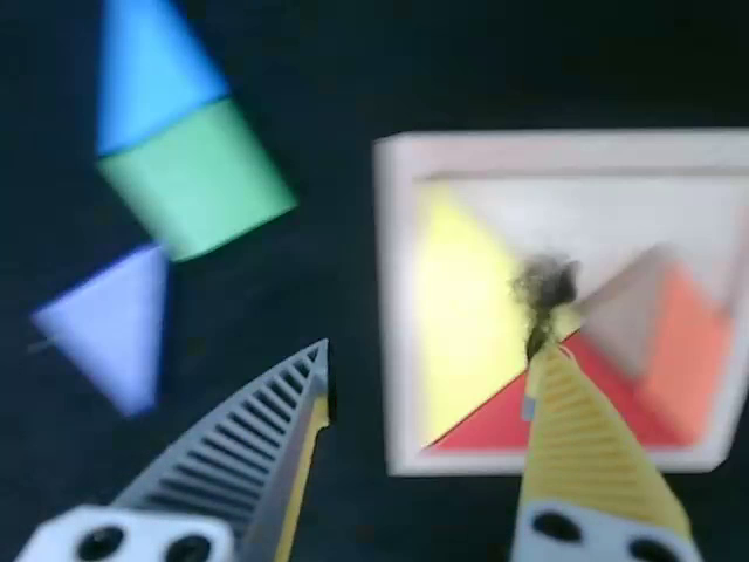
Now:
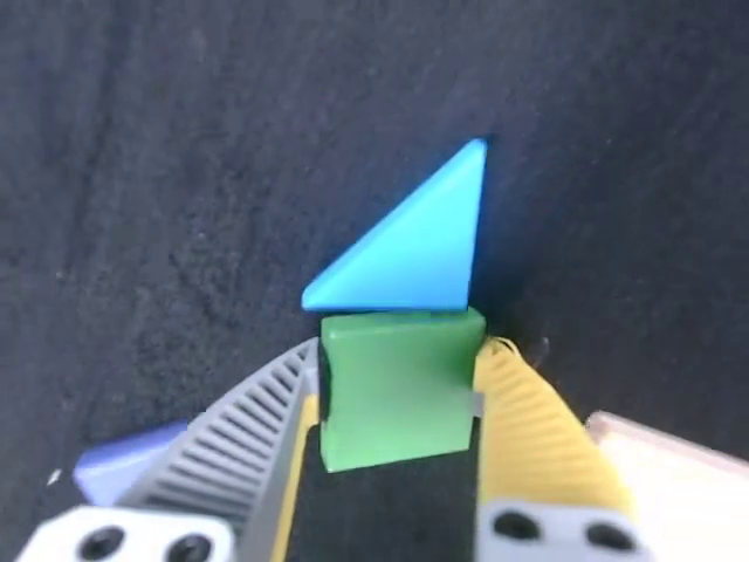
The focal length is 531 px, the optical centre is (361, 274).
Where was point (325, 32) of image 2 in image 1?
out of view
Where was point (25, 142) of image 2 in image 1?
out of view
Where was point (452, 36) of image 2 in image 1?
out of view
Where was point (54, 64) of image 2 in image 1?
out of view
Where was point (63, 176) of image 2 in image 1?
out of view
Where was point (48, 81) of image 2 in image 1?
out of view
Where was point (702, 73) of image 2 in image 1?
out of view
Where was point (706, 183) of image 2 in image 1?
out of view
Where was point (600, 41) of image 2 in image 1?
out of view
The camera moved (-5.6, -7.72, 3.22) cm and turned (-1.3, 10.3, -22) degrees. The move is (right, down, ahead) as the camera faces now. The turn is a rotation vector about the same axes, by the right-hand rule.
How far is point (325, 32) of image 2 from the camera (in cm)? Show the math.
Same point in image 1: out of view, so can't triangulate
Depth ≈ 8.6 cm
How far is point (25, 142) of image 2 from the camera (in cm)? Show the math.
Same point in image 1: out of view, so can't triangulate
Depth ≈ 9.3 cm
